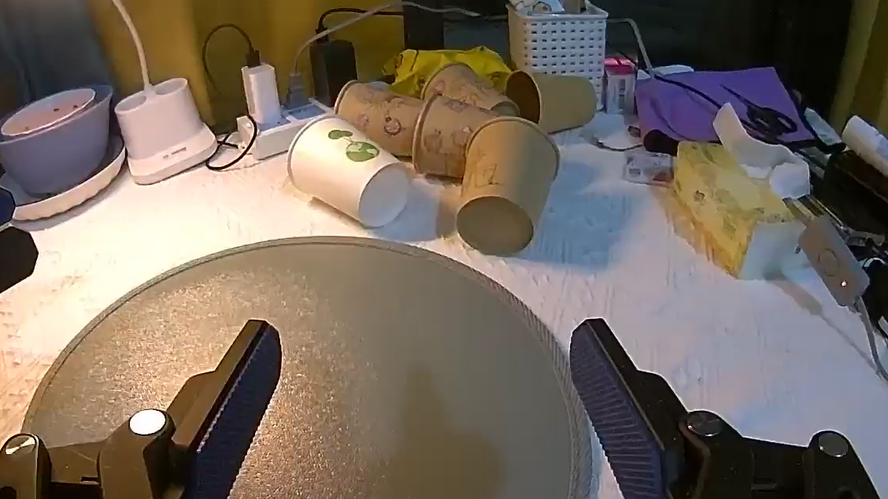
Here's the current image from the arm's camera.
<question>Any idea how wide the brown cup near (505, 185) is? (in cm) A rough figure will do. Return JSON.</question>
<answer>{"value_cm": 6}</answer>
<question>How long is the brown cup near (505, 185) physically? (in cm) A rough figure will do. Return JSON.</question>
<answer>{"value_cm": 10}</answer>
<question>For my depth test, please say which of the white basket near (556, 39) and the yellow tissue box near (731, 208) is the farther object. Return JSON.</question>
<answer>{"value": "white basket"}</answer>
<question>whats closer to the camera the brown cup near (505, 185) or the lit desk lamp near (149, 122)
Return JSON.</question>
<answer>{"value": "brown cup"}</answer>
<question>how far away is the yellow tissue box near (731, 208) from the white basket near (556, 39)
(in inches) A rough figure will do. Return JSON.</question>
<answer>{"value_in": 11}</answer>
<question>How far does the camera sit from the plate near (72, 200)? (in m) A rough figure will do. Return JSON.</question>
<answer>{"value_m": 0.39}</answer>
